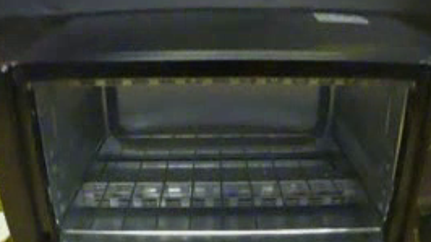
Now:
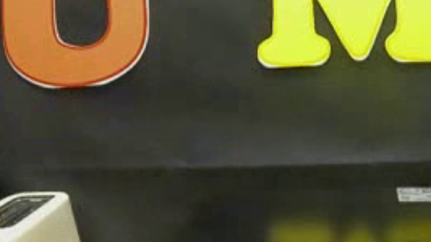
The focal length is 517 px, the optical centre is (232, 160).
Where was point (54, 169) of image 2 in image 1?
out of view
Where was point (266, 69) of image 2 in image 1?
out of view
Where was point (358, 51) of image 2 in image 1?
out of view
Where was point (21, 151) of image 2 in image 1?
out of view
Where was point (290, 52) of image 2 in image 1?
out of view
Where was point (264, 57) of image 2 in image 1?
out of view
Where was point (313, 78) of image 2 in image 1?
out of view
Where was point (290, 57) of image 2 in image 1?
out of view
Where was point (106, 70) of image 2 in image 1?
out of view
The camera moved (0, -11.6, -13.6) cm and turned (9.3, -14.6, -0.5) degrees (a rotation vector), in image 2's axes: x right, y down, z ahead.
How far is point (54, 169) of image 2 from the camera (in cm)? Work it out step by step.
In image 1: out of view, so can't triangulate
Depth by eye ≈ 83.6 cm
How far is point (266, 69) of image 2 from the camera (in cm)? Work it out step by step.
In image 1: out of view, so can't triangulate
Depth by eye ≈ 79.1 cm
